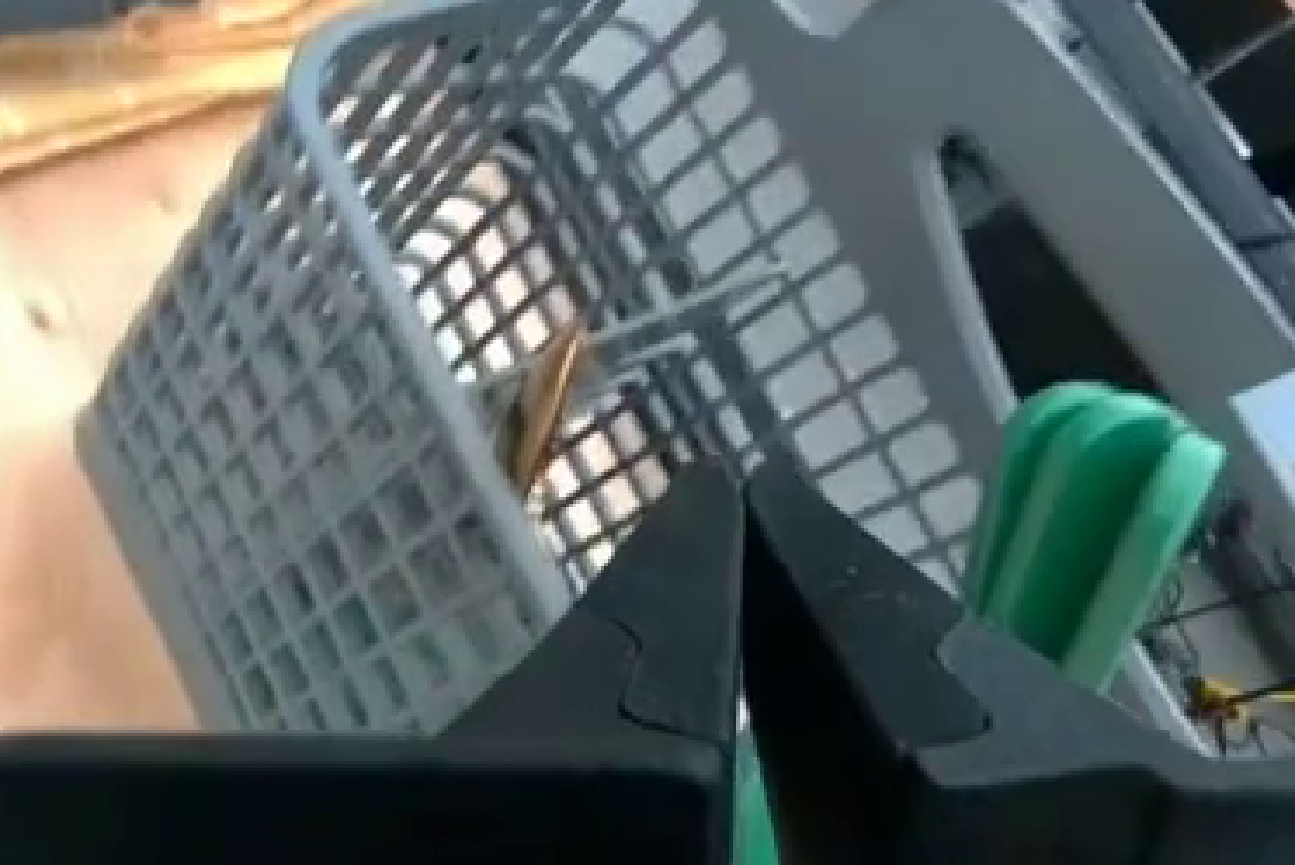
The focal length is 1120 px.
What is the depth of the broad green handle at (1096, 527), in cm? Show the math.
Physical size ≈ 2.4 cm
Opposite edges: (1001, 473), (1173, 572)
Apparent size = sqrt((1173 - 1001)^2 + (572 - 473)^2) = 198 px
Depth = focal length * physical size / apparent size = 1120 * 2.4 / 198 = 13.6 cm
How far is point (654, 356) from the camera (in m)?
0.25
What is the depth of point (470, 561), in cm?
17.4
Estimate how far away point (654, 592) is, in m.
0.07
